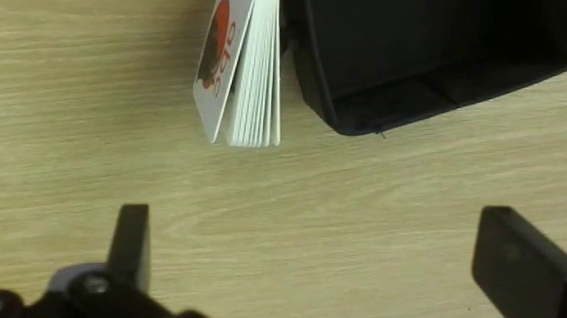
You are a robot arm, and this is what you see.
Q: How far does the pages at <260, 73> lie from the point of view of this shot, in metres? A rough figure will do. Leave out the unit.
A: 0.33
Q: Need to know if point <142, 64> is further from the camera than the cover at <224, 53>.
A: Yes
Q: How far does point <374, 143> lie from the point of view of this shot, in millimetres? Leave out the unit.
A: 475
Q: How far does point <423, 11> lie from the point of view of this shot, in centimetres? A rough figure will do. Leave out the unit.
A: 43
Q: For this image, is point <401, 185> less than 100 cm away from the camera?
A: Yes
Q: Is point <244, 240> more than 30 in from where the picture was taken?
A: No
